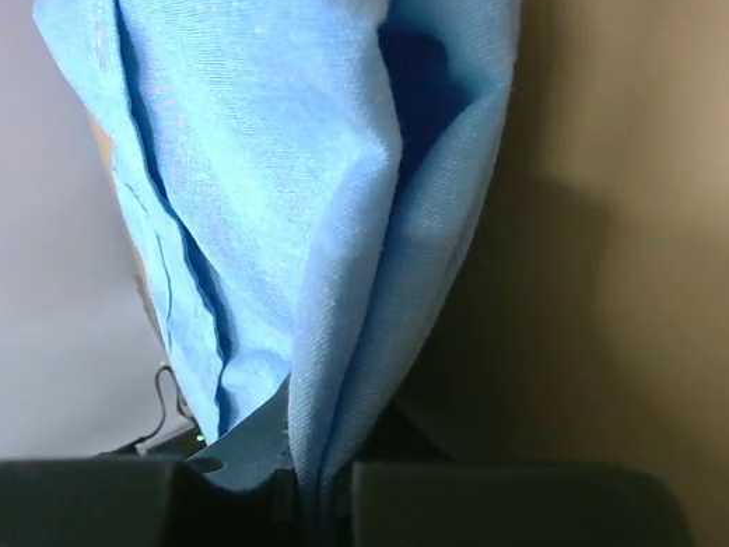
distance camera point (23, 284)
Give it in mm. Approximately 644 millimeters
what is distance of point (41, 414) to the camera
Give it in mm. Approximately 734 millimeters
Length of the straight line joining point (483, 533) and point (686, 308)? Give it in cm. Approximately 4.8 centimeters
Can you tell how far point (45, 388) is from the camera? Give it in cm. Approximately 72.1 centimeters
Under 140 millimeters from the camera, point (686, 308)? Yes
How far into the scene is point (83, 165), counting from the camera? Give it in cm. Approximately 62.1 centimeters
